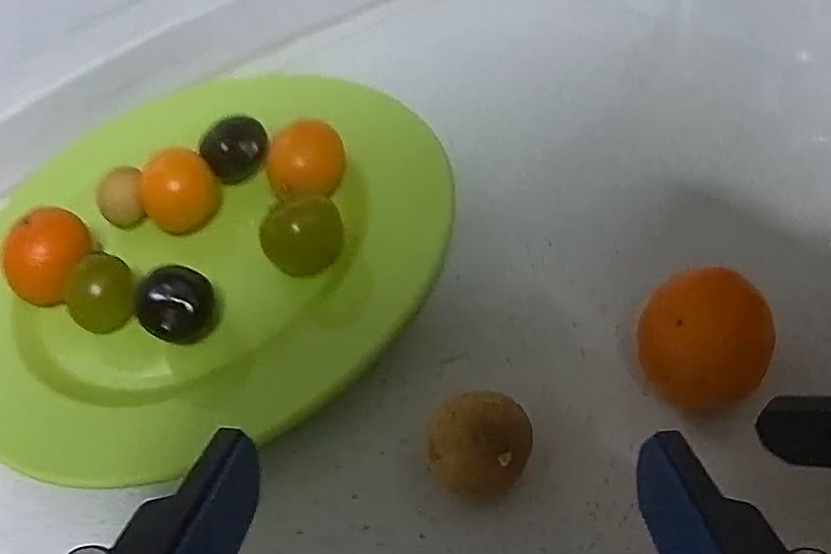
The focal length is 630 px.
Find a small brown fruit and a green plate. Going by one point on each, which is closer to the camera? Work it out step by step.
Small brown fruit: at (478, 446), depth ≈ 15.1 cm
Green plate: at (394, 215), depth ≈ 22.7 cm
Depths: 15.1 < 22.7
Closer to the camera: small brown fruit
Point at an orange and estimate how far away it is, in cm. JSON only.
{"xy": [705, 335], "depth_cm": 15.6}
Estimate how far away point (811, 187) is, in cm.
24.1
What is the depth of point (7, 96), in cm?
28.0
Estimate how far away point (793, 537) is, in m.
0.144
